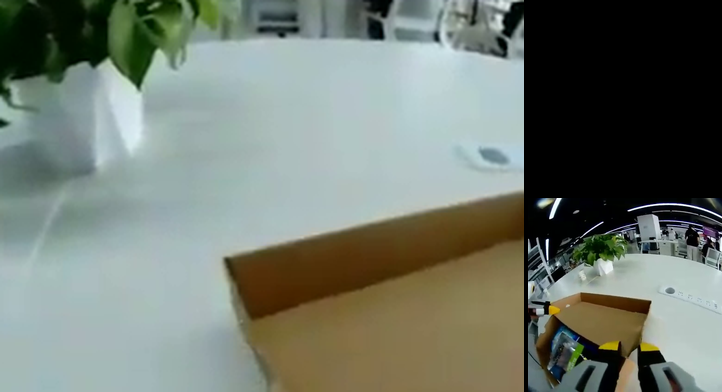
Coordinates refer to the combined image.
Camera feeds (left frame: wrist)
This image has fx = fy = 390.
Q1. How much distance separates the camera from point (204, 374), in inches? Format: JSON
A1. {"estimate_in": 8.5}

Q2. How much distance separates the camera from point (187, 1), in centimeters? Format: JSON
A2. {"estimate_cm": 38.7}

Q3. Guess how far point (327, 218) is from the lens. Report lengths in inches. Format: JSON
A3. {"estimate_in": 13.0}

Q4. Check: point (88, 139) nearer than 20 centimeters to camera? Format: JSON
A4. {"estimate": false}

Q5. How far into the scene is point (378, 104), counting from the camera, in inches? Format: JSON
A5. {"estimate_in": 21.3}

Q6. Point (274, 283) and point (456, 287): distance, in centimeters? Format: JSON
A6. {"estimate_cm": 11.0}

